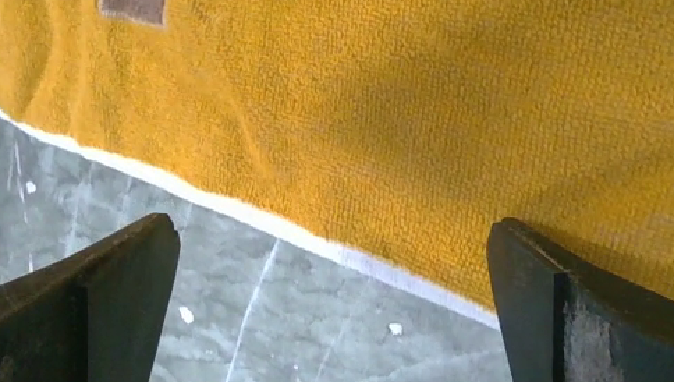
Q: At what distance from the camera does the point at (607, 48) appear? Report lengths in centimeters. Reply in plain English.
A: In camera coordinates, the point at (607, 48) has a depth of 12.7 centimeters.
Q: Depth of the point at (378, 343) from the viewer? Report lengths in centimeters. Reply in plain English.
A: From the viewpoint of this photo, the point at (378, 343) is 18.8 centimeters away.
Q: Next: the point at (517, 308) or the point at (206, 257), which is closer to the camera? Reply in plain English.
A: Between the point at (517, 308) and the point at (206, 257), the one closer to the camera is the point at (517, 308).
Q: How far into the scene is the point at (464, 59), counting from the camera? Report lengths in centimeters. Reply in plain English.
A: Looking through the camera, the point at (464, 59) is about 14.7 centimeters away.
Q: How far away does the point at (543, 227) sit from the point where this was shot? Report lengths in centimeters. Reply in plain English.
A: The point at (543, 227) lies at roughly 14.6 centimeters from the camera.
Q: distance camera the point at (116, 161)
Report lengths in centimeters. Reply in plain English.
A: The scene depth at the point at (116, 161) is 24.4 centimeters.
Q: The point at (464, 59) is how far from the point at (517, 308)? Report lengths in centimeters. Reply in plain English.
A: The direct distance between the point at (517, 308) and the point at (464, 59) works out to 6.2 centimeters.
